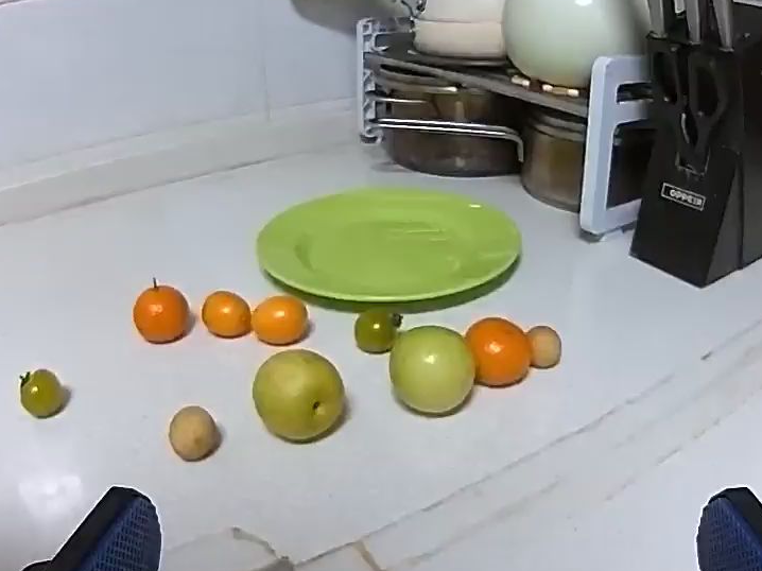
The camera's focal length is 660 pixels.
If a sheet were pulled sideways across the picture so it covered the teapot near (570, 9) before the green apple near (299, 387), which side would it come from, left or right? Right
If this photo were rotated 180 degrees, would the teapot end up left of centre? Yes
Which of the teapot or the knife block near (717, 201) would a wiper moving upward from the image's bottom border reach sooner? The knife block
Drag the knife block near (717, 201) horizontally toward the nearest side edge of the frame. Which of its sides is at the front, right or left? Right
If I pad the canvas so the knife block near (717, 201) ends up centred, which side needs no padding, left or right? Left
